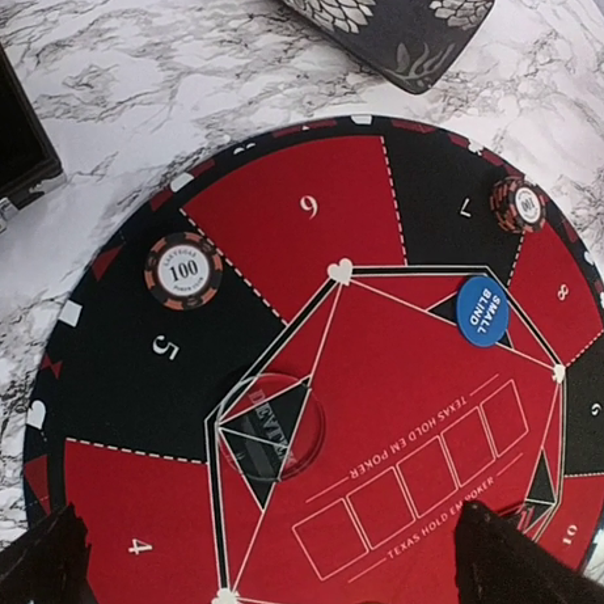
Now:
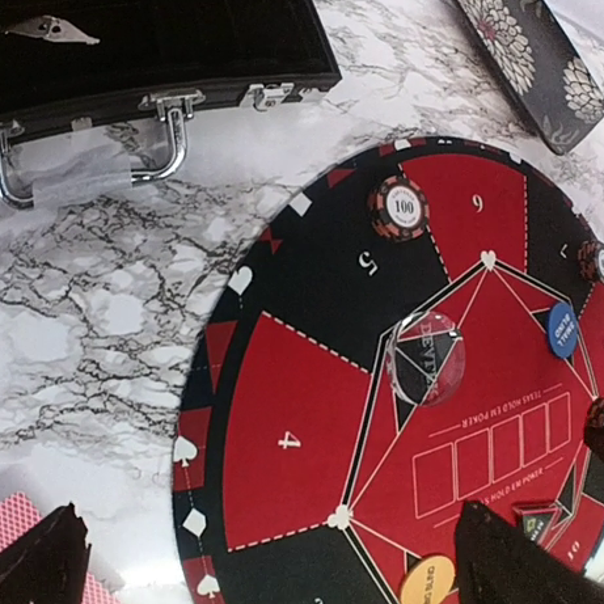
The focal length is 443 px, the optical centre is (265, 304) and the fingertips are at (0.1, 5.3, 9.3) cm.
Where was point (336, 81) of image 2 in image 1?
[55, 165]
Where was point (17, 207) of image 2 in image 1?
out of view
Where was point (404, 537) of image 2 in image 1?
[313, 600]
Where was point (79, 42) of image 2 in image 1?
out of view
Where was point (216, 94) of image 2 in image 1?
out of view
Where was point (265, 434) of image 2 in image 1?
[112, 546]
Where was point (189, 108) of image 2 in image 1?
out of view
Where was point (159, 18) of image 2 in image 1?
out of view
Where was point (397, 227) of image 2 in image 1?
[179, 299]
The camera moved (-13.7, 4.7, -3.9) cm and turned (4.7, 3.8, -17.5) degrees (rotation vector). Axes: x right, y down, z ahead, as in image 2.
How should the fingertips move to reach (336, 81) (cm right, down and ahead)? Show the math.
Same point in image 1: (55, 165)
Lens distortion: too large to triangulate
Estimated depth ≈ 23.8 cm
Right of the camera ≈ 4.2 cm
Down from the camera ≈ -13.2 cm
From the fingertips = (right, down, depth) - fingertips = (4.2, -13.2, 23.8) - (0.1, 5.3, 9.3) = (4.1, -18.5, 14.5) cm
If I closed now, would that point be between the fingertips? no
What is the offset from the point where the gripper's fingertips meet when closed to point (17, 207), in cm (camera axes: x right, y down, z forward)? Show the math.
Same point in image 1: out of view, so can't triangulate
Estimated depth ≈ 19.5 cm
Right of the camera ≈ -12.4 cm
Down from the camera ≈ -4.9 cm
From the fingertips = (right, down, depth) - fingertips = (-12.4, -4.9, 19.5) - (0.1, 5.3, 9.3) = (-12.5, -10.2, 10.2) cm
If I closed now, would that point be between the fingertips? no
